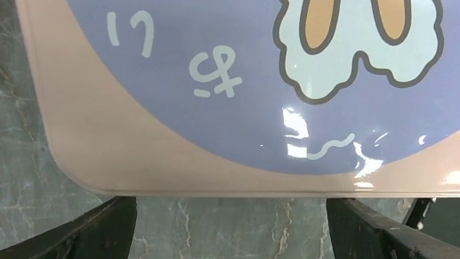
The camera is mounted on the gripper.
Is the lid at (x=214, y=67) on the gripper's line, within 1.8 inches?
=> No.
